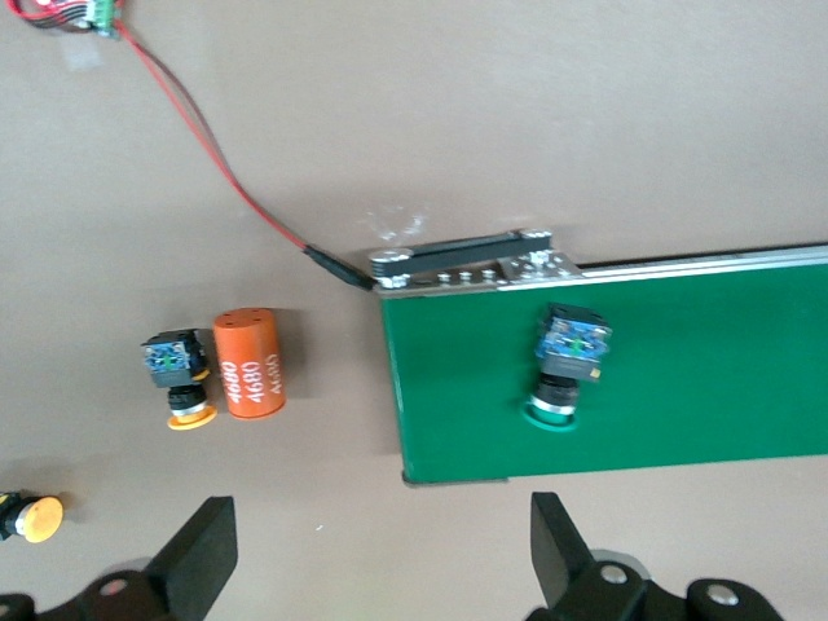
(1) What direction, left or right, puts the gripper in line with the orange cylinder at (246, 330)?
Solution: left
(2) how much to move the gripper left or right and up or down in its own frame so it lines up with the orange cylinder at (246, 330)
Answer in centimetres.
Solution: left by 11.7 cm and up by 3.4 cm
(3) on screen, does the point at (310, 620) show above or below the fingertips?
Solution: below
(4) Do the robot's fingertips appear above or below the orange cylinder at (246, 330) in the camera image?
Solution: below
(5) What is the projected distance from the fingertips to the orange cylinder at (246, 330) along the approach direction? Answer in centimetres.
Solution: 20.8 cm
